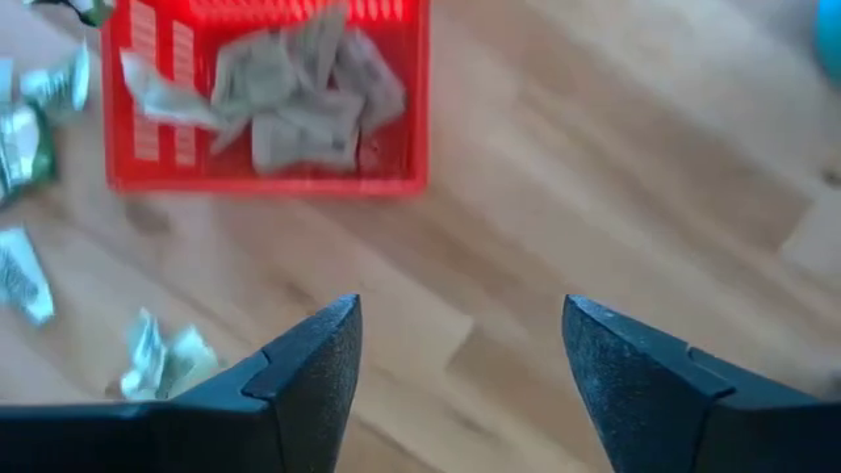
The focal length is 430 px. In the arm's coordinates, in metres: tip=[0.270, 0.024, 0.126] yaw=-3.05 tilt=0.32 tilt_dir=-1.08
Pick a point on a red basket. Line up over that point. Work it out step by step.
Red basket: at (176, 32)
Where the gripper would land: (476, 253)
Offset right in the picture ≈ -0.164 m
Offset up in the picture ≈ 0.123 m
Picture right, in the arm's axes = (cos(yaw), sin(yaw)) = (cos(-3.05), sin(-3.05)) = (-0.996, -0.091)
Picture up, in the arm's axes = (-sin(yaw), cos(yaw)) = (0.091, -0.996)
Move = offset right × picture right + offset up × picture up = -0.164 × (-0.996, -0.091) + 0.123 × (0.091, -0.996) = (0.175, -0.108) m
Target = tip + move = (0.270, 0.024) + (0.175, -0.108) = (0.445, -0.084) m
Length of the move = √(0.175² + (-0.108)²) = 0.206 m
Lined up already (within 0.02 m)? 0.206 ≥ 0.02, so no
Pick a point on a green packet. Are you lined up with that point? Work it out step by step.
Green packet: at (28, 146)
Where the gripper would land: (476, 253)
Offset right in the picture ≈ -0.271 m
Offset up in the picture ≈ 0.063 m
Picture right, in the arm's axes = (cos(yaw), sin(yaw)) = (cos(-3.05), sin(-3.05)) = (-0.996, -0.091)
Picture up, in the arm's axes = (-sin(yaw), cos(yaw)) = (0.091, -0.996)
Move = offset right × picture right + offset up × picture up = -0.271 × (-0.996, -0.091) + 0.063 × (0.091, -0.996) = (0.276, -0.038) m
Target = tip + move = (0.270, 0.024) + (0.276, -0.038) = (0.546, -0.014) m
Length of the move = √(0.276² + (-0.038)²) = 0.279 m
Lined up (within 0.02 m)? 0.279 ≥ 0.02, so no
